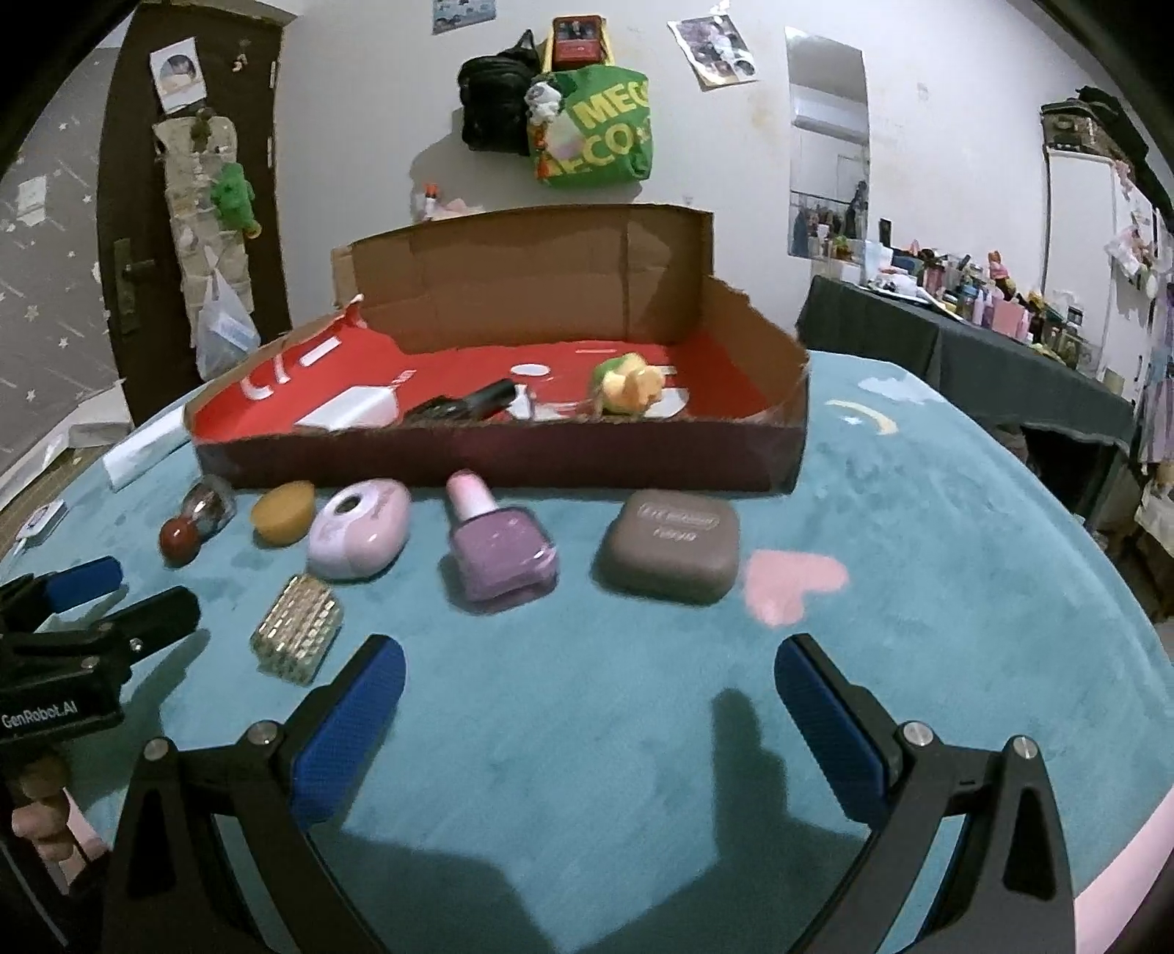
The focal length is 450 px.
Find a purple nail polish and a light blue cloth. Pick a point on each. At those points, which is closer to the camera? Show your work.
Purple nail polish: at (507, 561), depth ≈ 15.2 cm
Light blue cloth: at (593, 770), depth ≈ 10.6 cm
Depths: 10.6 < 15.2
Answer: light blue cloth
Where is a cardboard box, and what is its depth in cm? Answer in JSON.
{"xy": [564, 273], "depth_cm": 38.0}
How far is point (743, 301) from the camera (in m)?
0.25
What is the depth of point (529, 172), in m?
1.06
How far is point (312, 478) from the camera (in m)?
0.22
